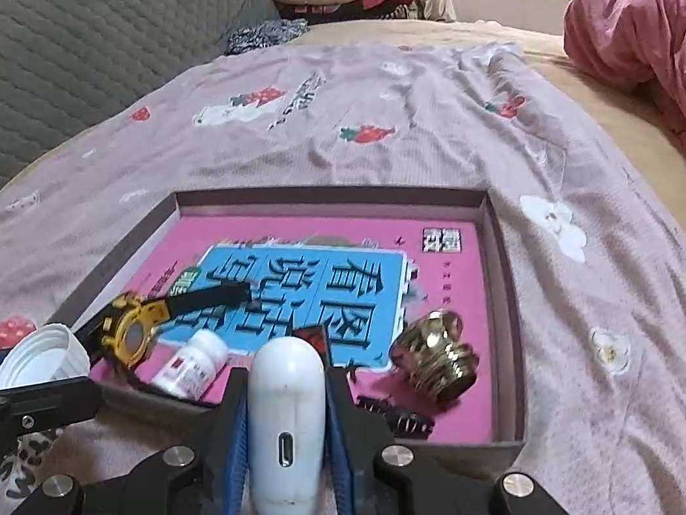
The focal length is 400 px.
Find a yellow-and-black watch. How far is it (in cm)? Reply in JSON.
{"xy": [134, 332], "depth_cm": 24.3}
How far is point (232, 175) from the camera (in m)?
0.462
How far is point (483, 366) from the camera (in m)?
0.202
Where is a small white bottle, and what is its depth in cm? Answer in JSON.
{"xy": [192, 364], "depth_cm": 21.1}
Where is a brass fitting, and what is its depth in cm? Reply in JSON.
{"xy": [436, 354], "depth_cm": 17.6}
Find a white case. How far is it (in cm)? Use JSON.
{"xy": [286, 433], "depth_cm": 9.2}
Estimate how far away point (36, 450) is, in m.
0.210
